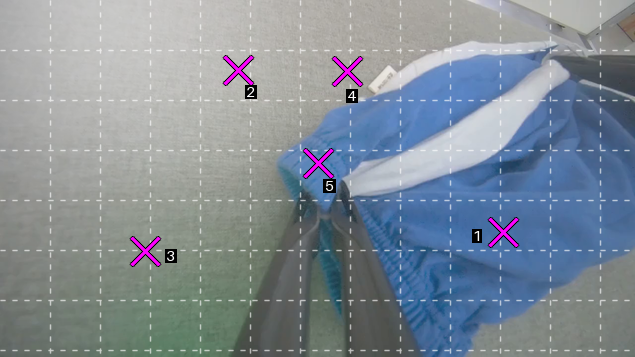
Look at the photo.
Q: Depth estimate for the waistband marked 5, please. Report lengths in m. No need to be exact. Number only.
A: 0.09
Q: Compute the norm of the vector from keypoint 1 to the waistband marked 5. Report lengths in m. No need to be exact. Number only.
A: 0.09
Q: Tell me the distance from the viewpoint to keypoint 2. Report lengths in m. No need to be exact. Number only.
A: 0.12
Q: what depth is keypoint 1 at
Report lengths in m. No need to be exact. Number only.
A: 0.11
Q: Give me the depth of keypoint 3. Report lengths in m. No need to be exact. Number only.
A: 0.09
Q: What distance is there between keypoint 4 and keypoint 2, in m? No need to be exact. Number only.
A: 0.06
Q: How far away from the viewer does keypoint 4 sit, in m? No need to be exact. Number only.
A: 0.14
